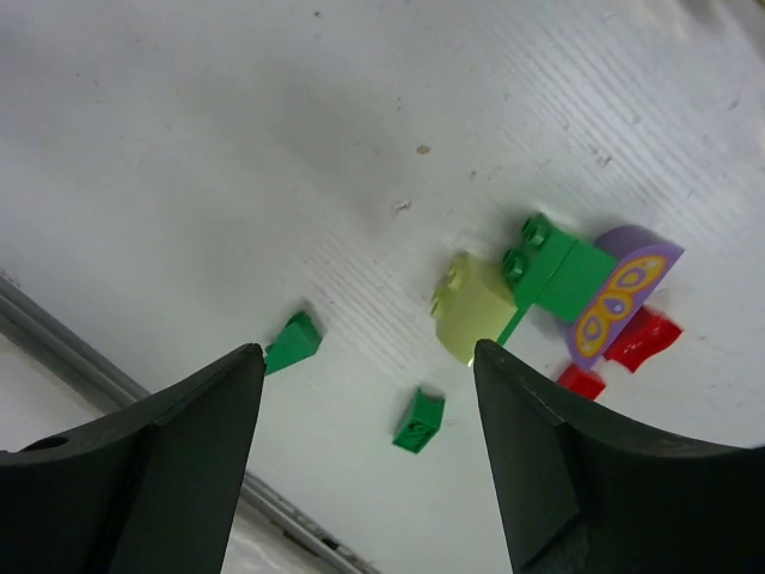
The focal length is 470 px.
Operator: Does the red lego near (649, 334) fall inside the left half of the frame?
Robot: no
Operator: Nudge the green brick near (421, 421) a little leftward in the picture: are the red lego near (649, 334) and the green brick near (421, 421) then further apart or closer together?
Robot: further apart
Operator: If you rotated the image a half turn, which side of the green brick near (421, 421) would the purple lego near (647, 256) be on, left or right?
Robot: left
